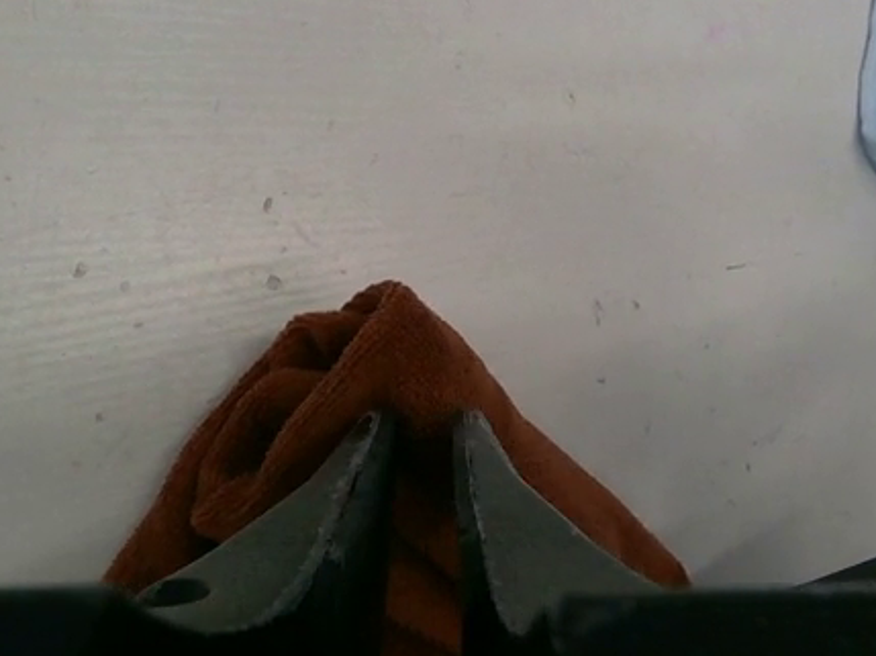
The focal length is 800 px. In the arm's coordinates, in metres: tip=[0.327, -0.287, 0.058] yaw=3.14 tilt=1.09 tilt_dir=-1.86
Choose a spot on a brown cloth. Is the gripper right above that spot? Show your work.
Brown cloth: pixel (372, 354)
Going straight down, the gripper lands at: (426, 426)
Error right in the picture ≈ -0.010 m
Error up in the picture ≈ 0.013 m
Picture right, in the arm's axes = (cos(yaw), sin(yaw)) = (cos(3.14), sin(3.14)) = (-1.000, 0.002)
Picture up, in the arm's axes = (-sin(yaw), cos(yaw)) = (-0.002, -1.000)
Move = error right · picture right + error up · picture up = -0.010 · (-1.000, 0.002) + 0.013 · (-0.002, -1.000) = (0.010, -0.013) m
Goal = tip + move = (0.327, -0.287) + (0.010, -0.013) = (0.337, -0.300) m
Length of the move = √(0.010² + (-0.013)²) = 0.016 m
Lined up (within 0.02 m)? 0.016 < 0.02, so yes
